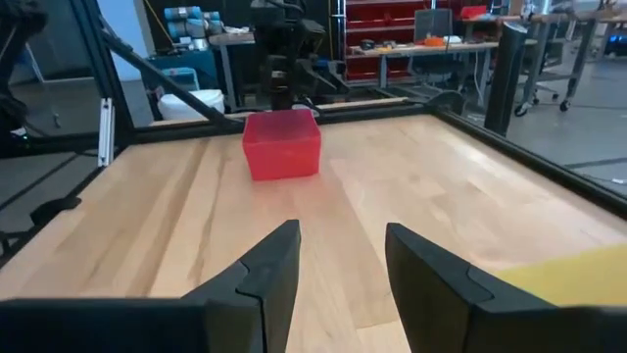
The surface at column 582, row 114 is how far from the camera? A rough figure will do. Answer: 3443 millimetres
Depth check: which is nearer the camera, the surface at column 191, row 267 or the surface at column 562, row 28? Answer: the surface at column 191, row 267
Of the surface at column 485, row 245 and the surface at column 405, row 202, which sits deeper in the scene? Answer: the surface at column 405, row 202
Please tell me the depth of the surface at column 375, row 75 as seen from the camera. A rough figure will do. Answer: 3605 millimetres
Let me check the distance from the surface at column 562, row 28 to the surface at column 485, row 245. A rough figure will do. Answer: 4413 millimetres
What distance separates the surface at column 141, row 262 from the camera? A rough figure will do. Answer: 353 millimetres
